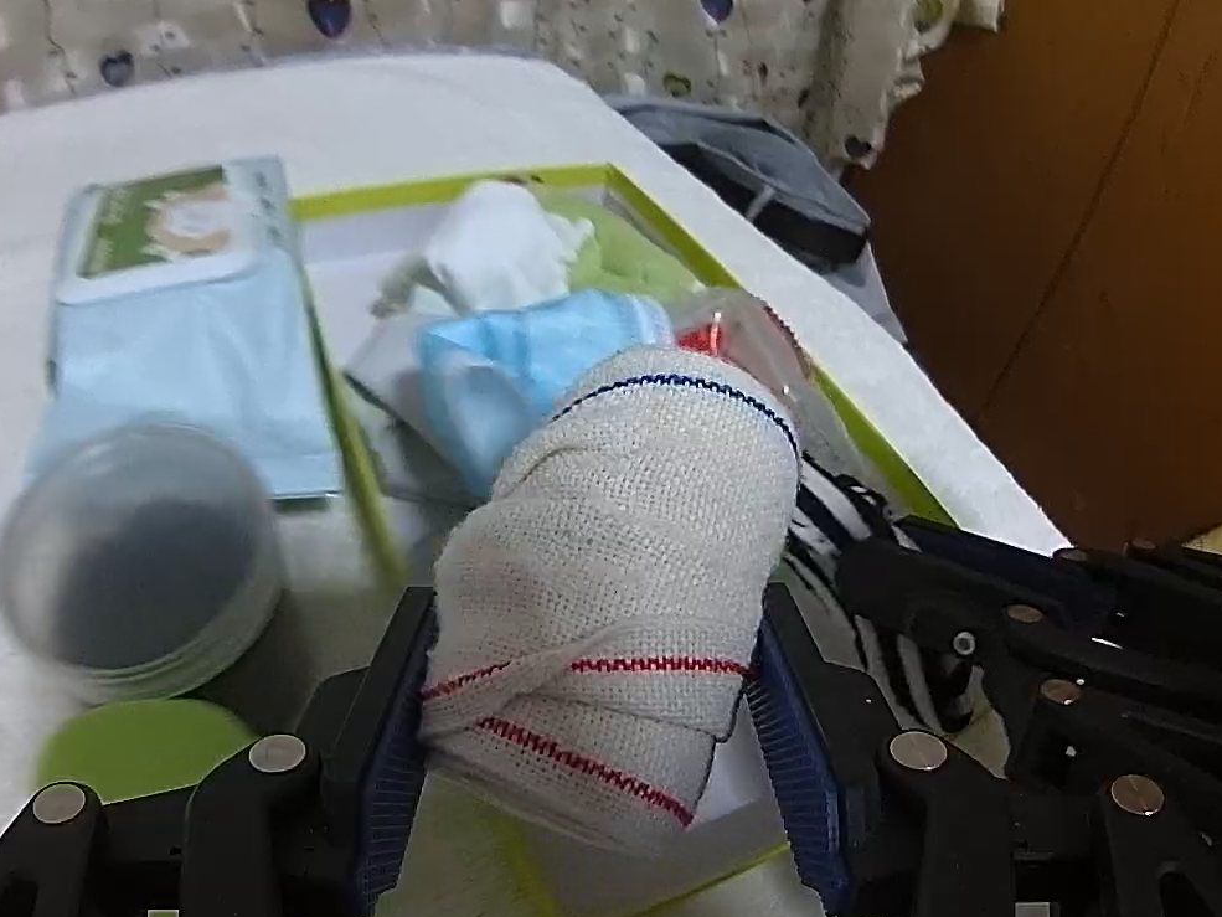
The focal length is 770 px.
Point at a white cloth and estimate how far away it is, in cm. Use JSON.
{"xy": [602, 596], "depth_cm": 9.3}
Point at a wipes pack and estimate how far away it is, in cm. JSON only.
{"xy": [181, 317], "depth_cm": 18.5}
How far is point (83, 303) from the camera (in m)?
0.175
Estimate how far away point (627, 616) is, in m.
0.092
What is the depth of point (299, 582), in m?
0.201
